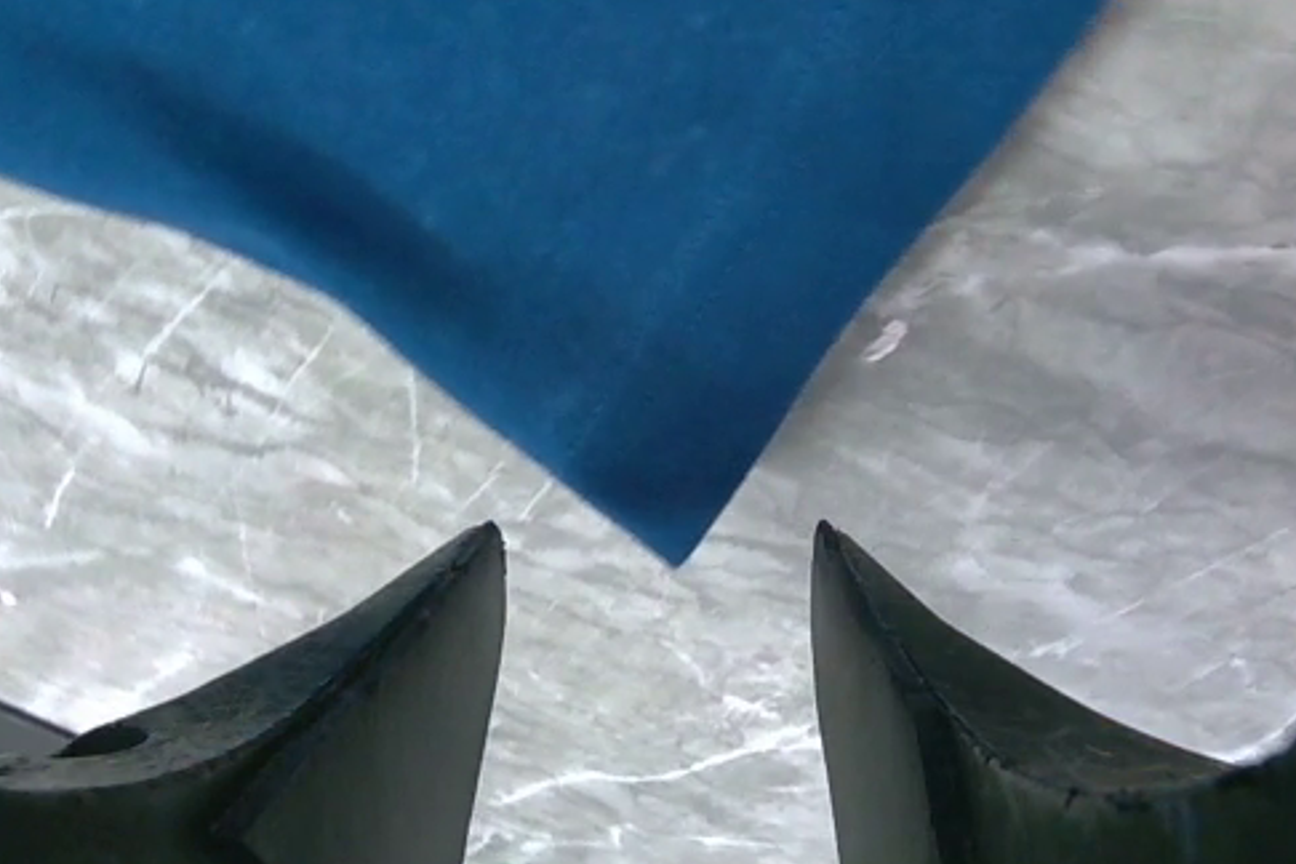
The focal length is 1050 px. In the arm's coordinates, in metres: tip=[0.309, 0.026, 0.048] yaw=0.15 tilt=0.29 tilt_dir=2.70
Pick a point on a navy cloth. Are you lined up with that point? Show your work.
Navy cloth: pixel (596, 84)
Spot straight below the gripper: (711, 402)
Error right in the picture ≈ -0.017 m
Error up in the picture ≈ 0.053 m
Picture right, in the arm's axes = (cos(yaw), sin(yaw)) = (cos(0.15), sin(0.15)) = (0.989, 0.149)
Picture up, in the arm's axes = (-sin(yaw), cos(yaw)) = (-0.149, 0.989)
Move = error right × picture right + error up × picture up = -0.017 × (0.989, 0.149) + 0.053 × (-0.149, 0.989) = (-0.025, 0.050) m
Goal = tip + move = (0.309, 0.026) + (-0.025, 0.050) = (0.284, 0.076) m
Length of the move = √((-0.025)² + 0.050²) = 0.056 m
Lined up (within 0.02 m)? 0.056 ≥ 0.02, so no
